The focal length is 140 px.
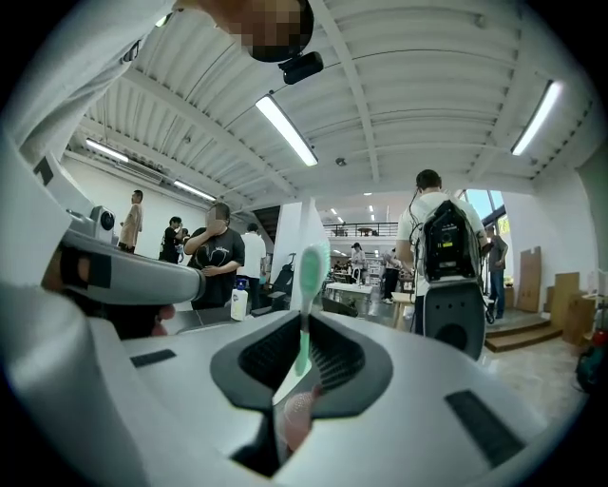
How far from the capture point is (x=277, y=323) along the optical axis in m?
0.081

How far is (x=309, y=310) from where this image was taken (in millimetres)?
98

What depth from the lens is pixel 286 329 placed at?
8.3 cm

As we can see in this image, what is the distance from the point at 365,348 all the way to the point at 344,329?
0.067 ft

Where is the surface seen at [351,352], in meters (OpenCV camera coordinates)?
(0.024, 0.060, 0.063)

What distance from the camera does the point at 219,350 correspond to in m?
0.050

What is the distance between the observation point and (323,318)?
0.092m

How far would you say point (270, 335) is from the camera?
0.231ft

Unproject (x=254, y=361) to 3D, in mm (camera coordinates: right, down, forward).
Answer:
(-27, 63, 59)

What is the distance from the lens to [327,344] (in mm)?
82

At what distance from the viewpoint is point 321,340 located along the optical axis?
0.087m

